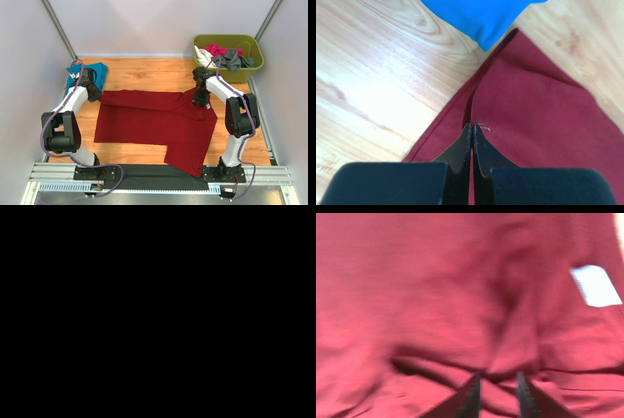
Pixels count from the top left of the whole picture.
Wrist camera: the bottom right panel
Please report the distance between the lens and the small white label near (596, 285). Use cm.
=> Close to 14.7 cm.
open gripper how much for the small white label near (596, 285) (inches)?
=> Something like 0.7 in.
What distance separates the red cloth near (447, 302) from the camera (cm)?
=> The depth is 14.3 cm.
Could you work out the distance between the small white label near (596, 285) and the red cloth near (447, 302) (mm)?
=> Roughly 89 mm.
